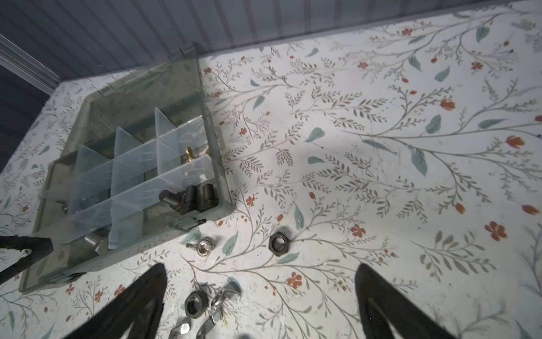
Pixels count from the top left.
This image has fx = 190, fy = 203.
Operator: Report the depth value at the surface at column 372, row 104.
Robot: 28.2 cm
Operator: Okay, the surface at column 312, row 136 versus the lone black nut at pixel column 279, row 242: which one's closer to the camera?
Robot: The lone black nut at pixel column 279, row 242
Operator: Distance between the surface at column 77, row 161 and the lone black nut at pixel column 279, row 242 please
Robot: 34.2 cm
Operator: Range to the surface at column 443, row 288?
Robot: 18.5 cm
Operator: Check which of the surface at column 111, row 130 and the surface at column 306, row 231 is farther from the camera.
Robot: The surface at column 111, row 130
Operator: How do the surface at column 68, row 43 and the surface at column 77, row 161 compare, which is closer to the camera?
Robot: The surface at column 77, row 161
